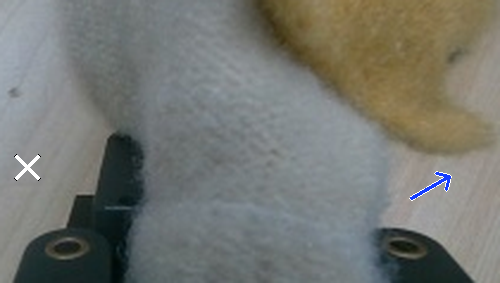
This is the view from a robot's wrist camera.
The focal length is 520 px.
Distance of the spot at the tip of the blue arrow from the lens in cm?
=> 22.4 cm
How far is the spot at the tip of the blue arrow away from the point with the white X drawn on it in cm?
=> 16.7 cm
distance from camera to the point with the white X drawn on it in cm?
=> 17.5 cm
